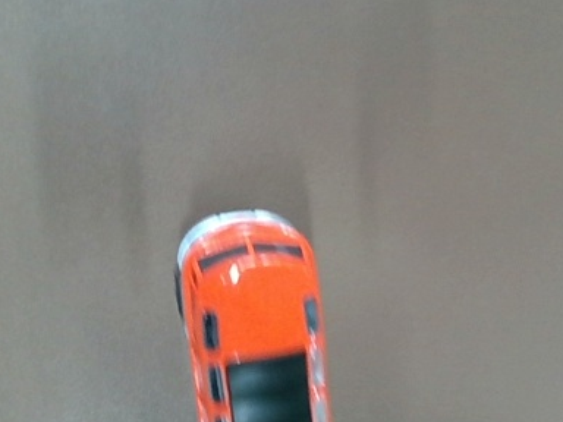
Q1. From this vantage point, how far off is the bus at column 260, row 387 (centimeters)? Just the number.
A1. 18.0

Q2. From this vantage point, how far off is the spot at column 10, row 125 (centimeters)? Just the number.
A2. 21.6

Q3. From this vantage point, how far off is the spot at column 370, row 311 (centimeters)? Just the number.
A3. 24.9

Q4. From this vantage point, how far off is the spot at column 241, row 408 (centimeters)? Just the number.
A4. 18.0

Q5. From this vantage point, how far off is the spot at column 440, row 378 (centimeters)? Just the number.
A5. 25.7

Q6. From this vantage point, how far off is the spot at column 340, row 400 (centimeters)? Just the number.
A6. 24.8

